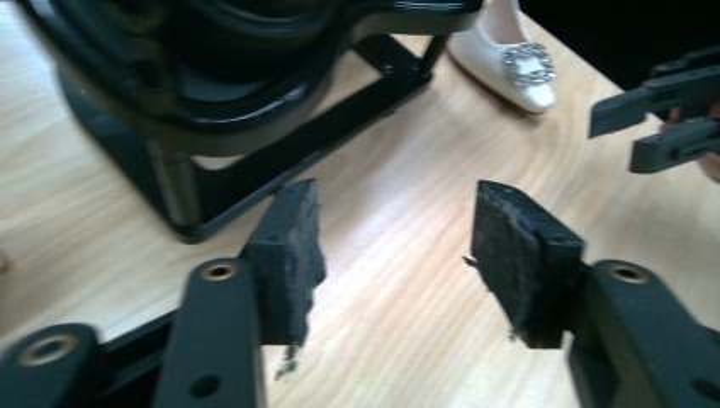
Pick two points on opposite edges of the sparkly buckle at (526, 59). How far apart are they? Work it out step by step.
True size ≈ 4.1 cm
Endpoints: (523, 44), (533, 84)
Size in the image = √((533 - 523)² + (84 - 44)²) = 41 px
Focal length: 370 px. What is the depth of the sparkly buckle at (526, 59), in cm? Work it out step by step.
Depth = focal length × true size / size in the image = 370 × 4.1 / 41 = 37.0 cm
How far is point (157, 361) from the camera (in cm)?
6.5
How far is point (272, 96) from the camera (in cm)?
15.4
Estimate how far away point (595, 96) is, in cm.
43.9
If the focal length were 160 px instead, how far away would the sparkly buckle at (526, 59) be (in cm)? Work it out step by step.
Depth = focal length × true size / size in the image = 160 × 4.1 / 41 = 16.0 cm
